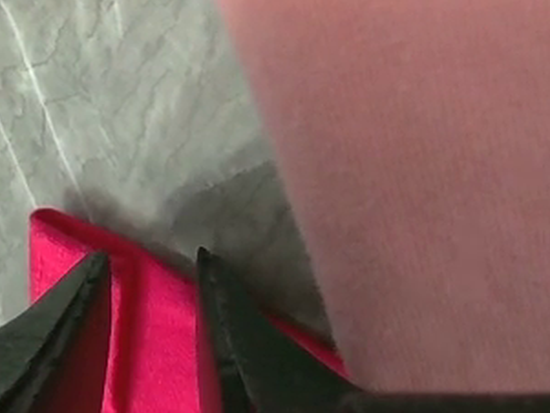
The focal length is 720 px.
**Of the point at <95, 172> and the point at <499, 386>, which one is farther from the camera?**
The point at <95, 172>

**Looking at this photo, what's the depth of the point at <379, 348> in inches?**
3.0 inches

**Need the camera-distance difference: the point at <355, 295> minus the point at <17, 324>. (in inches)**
-1.0 inches

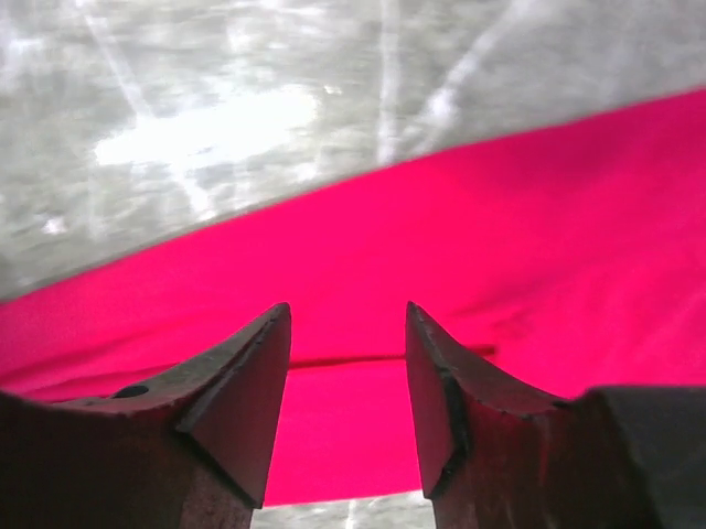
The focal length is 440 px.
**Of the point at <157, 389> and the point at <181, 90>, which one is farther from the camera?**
The point at <181, 90>

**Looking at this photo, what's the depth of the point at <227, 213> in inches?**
9.6 inches

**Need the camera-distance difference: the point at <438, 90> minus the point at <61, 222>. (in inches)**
-1.5 inches

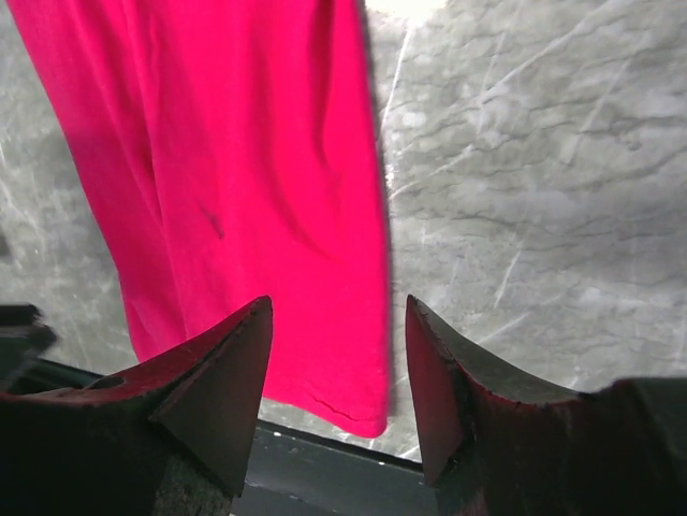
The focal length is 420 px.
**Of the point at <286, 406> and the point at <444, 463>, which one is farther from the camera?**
The point at <286, 406>

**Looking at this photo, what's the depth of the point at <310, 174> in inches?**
8.0 inches

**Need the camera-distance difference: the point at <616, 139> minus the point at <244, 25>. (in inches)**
-1.2 inches

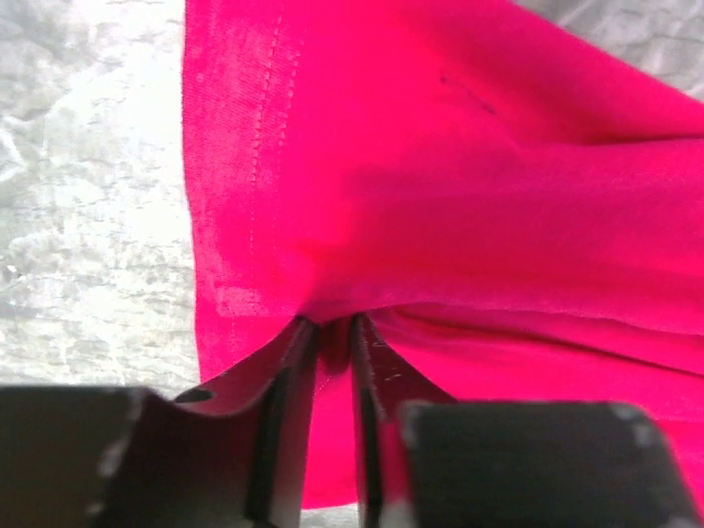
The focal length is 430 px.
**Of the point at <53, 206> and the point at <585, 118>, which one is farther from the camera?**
The point at <53, 206>

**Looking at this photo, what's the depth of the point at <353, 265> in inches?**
5.2 inches

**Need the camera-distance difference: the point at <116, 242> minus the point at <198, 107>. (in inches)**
1.2 inches

